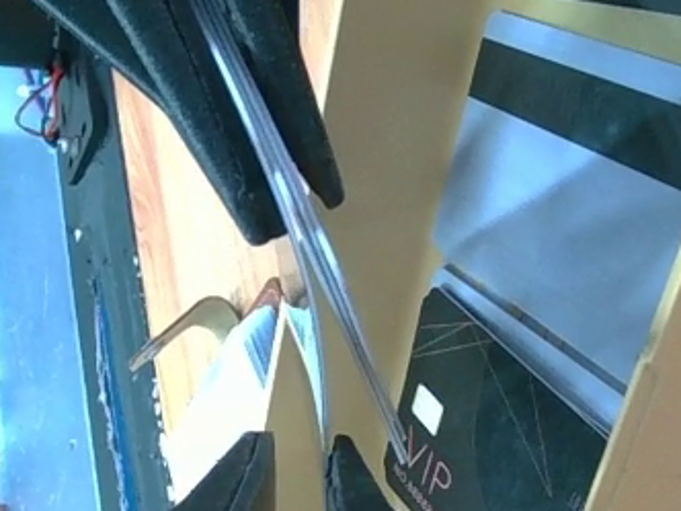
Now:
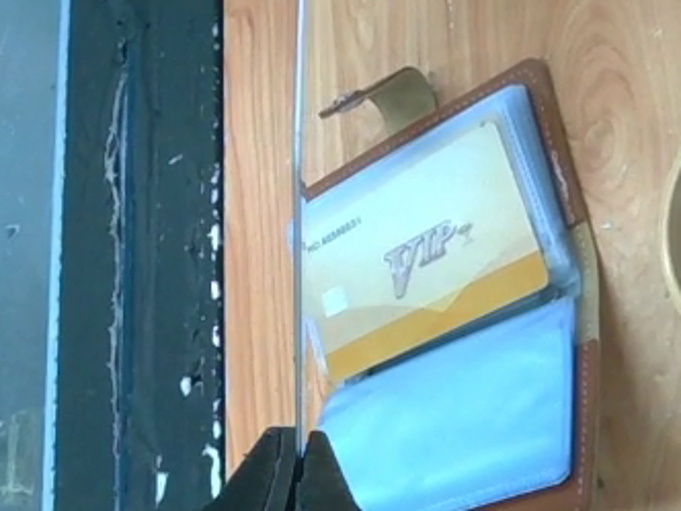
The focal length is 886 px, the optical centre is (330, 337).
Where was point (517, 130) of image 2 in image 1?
[254, 357]
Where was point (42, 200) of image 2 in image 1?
[81, 416]
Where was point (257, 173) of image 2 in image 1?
[172, 387]
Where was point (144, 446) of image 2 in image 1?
out of view
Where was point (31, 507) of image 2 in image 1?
out of view
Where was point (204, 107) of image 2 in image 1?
[141, 329]
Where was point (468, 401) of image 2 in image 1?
out of view
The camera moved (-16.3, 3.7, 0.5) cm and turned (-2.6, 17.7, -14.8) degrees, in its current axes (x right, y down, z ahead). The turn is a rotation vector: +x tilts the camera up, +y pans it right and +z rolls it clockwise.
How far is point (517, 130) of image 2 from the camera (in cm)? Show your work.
Same point in image 1: (254, 357)
Lens distortion: small
Corrected for the turn = (254, 357) rotated by (2.6, -17.7, 14.8) degrees = (-33, 258)
Disparity in x = -33 - 517 = -550 px
Pixels from centre = -33 - 330 = -363 px
Depth = (focal length * move right - pixels from centre * move ahead) / disparity = (886 * (-16.3) - (-363) * 0.5) / (-550) = (-14441.8 - (-181.5)) / (-550) = -14260.3 / (-550) = 25.9 cm
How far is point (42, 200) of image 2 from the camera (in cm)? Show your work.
Same point in image 1: (81, 416)
Lens distortion: small
Corrected for the turn = (81, 416) rotated by (2.6, -17.7, 14.8) degrees = (-259, 269)
Disparity in x = -259 - 42 = -301 px
Pixels from centre = -259 - 330 = -589 px
Depth = (focal length * move right - pixels from centre * move ahead) / disparity = (886 * (-16.3) - (-589) * 0.5) / (-301) = (-14441.8 - (-294.5)) / (-301) = -14147.3 / (-301) = 47.0 cm
